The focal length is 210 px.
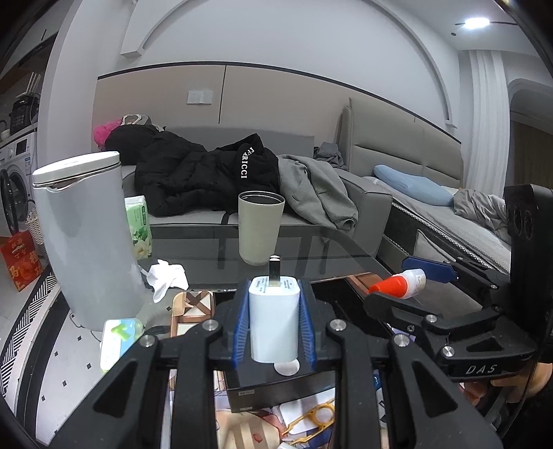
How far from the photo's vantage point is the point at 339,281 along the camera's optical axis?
0.271m

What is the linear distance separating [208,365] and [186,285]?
0.290 meters

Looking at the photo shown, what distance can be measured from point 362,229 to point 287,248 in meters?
0.589

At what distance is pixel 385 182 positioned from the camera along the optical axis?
1.267m

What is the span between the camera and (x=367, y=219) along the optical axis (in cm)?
91.8

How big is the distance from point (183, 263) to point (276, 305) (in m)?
0.336

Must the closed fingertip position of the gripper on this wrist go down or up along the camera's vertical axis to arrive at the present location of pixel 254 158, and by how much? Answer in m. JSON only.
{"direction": "up", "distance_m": 0.314}

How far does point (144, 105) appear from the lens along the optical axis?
1068 millimetres

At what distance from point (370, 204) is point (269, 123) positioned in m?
0.894

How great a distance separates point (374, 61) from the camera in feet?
4.064

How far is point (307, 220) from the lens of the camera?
2.923 ft

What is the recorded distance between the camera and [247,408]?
0.149 metres

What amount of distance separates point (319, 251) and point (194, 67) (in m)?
1.433

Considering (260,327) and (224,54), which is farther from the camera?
(224,54)

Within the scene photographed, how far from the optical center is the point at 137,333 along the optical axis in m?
0.183

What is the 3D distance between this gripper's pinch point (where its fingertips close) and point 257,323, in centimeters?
3.3

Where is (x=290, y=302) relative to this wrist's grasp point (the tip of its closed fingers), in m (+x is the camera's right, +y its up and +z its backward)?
(0.008, -0.002, 0.029)

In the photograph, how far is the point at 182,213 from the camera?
760 mm

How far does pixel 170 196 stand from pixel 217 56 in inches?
43.09

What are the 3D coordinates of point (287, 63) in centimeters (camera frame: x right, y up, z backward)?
(9.0, 118.2, -116.4)

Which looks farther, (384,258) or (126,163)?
(384,258)

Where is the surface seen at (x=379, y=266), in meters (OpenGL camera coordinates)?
(0.243, -0.087, -0.448)

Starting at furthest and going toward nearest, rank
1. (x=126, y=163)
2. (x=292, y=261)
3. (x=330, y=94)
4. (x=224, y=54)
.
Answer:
(x=330, y=94) → (x=224, y=54) → (x=126, y=163) → (x=292, y=261)

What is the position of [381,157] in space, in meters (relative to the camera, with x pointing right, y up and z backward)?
(0.815, 0.551, -1.417)

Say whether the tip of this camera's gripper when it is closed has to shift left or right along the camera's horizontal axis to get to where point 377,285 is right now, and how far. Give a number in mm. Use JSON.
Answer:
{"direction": "right", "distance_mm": 70}

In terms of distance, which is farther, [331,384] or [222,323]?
[331,384]

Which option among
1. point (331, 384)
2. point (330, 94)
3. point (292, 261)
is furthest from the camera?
point (330, 94)
